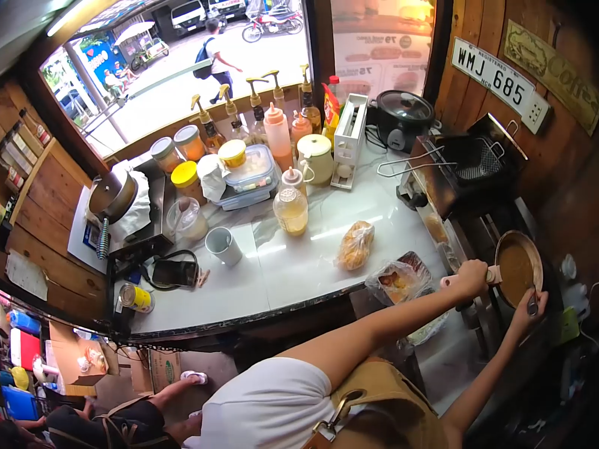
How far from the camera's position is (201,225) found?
65.9 cm

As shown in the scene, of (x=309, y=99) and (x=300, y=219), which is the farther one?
(x=309, y=99)

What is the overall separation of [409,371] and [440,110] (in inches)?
39.95

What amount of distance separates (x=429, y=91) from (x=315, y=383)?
44.40 inches

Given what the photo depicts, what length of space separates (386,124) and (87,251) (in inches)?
45.98

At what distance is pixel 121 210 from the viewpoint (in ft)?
1.723

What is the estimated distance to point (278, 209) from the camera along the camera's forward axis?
1.865ft

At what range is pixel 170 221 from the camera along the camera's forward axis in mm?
631

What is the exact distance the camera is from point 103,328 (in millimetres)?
498

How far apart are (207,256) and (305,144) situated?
45.1 centimetres

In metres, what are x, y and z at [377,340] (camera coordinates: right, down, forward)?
(0.128, 0.185, 0.322)

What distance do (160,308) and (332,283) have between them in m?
0.525

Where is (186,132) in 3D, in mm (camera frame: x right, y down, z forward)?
(-365, -302, 649)

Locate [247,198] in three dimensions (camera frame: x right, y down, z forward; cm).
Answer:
(-15.6, -7.9, 67.6)

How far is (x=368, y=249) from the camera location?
1.956 ft

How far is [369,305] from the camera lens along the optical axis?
0.567 m

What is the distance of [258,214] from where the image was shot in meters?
0.737

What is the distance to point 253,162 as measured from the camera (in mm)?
701

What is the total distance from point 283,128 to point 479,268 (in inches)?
25.81
